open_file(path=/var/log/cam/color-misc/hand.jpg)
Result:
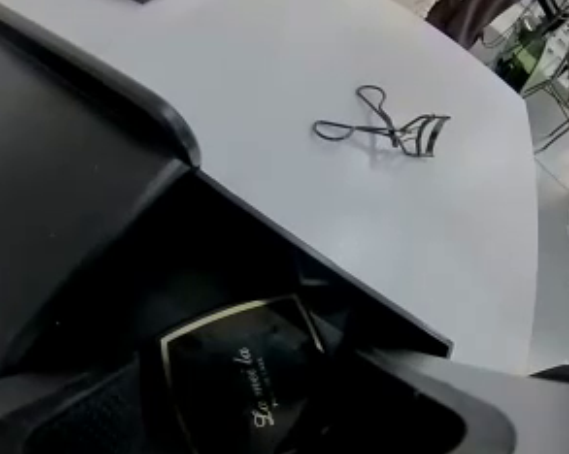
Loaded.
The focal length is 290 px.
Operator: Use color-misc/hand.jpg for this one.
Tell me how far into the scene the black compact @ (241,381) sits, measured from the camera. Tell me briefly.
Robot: That's 103 mm.
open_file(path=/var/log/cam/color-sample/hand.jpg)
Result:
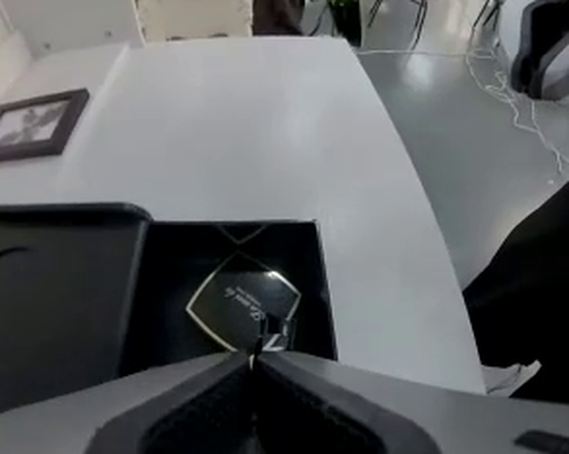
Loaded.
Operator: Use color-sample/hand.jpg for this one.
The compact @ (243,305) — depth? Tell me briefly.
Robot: About 200 mm.
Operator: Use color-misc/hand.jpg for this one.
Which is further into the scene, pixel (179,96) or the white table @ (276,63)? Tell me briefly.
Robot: The white table @ (276,63) is deeper.
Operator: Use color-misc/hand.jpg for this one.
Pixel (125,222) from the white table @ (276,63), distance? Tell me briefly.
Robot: Estimated: 186 mm.
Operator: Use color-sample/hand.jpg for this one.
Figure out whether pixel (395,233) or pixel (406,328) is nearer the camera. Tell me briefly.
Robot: Pixel (406,328) is closest.
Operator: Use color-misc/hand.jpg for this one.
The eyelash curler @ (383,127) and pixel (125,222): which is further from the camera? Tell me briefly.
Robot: My answer is the eyelash curler @ (383,127).
